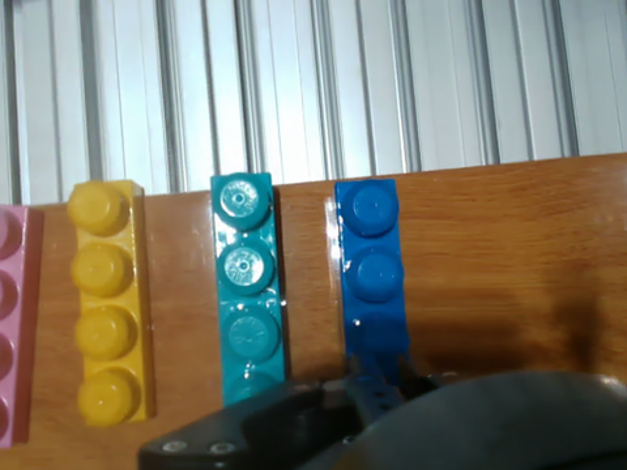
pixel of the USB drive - Not in view.
the dark blue brick depth estimate - 11.0 inches.
point (x=345, y=272) depth - 11.6 inches.
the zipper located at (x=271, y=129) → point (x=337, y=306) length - Zipper not found.
depth to point (x=208, y=69) - 13.4 inches.
cyan brick visible - Yes.
